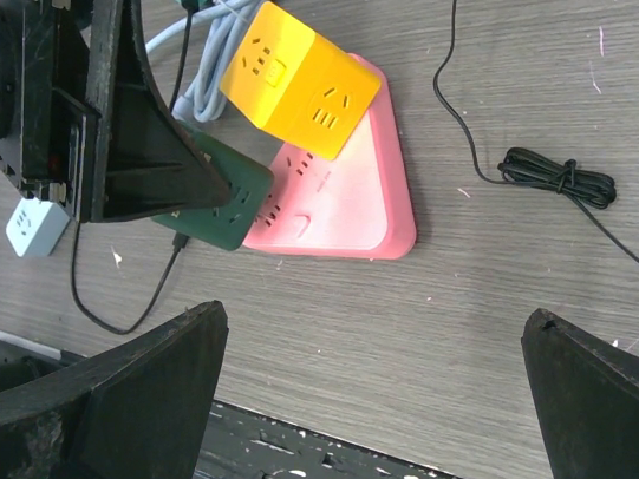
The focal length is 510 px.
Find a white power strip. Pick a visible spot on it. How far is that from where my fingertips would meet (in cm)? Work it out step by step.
Where the fingertips would meet: at (372, 320), depth: about 14.9 cm
White power strip: at (39, 222), depth: about 48.6 cm
Ahead = object depth - fingertip depth = 48.6 - 14.9 = 33.7 cm
Right of the fingertips: about -32.7 cm
Down from the fingertips: about -5.3 cm
Distance = sqrt(ahead^2 + right^2 + down^2) = sqrt(33.7^2 + (-32.7)^2 + (-5.3)^2) = 47.3 cm
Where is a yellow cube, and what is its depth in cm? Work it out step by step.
Position in the image: (295, 84)
Opposite edges: (238, 48), (356, 124)
Apparent span = sqrt((356 - 238)^2 + (124 - 48)^2) = 140 px
Actual span: about 8.0 cm
Distance = focal length * actual span / apparent span = 510 * 8.0 / 140 = 29.1 cm
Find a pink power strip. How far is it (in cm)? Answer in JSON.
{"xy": [338, 208], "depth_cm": 31.2}
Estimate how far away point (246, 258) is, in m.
0.399
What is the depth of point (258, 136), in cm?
39.8
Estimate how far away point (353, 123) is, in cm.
30.5
